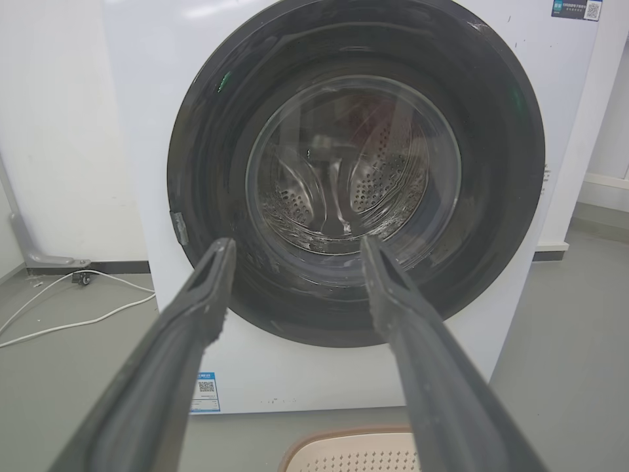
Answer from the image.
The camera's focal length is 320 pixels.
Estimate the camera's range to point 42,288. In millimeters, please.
around 1065 millimeters
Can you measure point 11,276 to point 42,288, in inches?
around 4.0 inches
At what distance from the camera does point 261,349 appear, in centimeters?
around 56.8 centimeters
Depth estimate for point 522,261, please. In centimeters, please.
around 52.6 centimeters
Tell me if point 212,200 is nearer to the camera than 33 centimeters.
no
